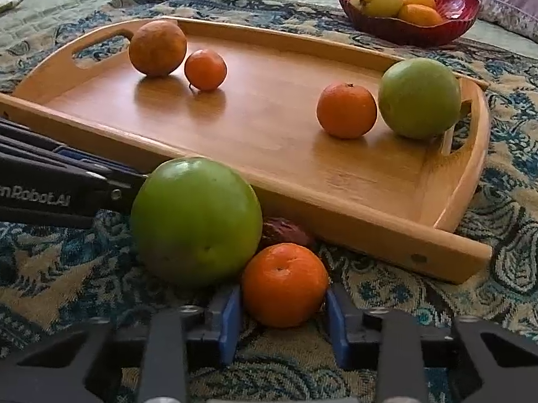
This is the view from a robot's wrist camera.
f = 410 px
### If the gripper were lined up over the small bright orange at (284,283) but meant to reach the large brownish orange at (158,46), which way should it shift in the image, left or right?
left

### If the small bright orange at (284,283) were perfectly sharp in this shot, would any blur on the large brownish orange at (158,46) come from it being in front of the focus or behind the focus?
behind the focus

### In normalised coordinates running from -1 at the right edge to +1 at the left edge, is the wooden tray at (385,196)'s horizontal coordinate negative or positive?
negative

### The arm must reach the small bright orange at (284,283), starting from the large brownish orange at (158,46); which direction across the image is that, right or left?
right

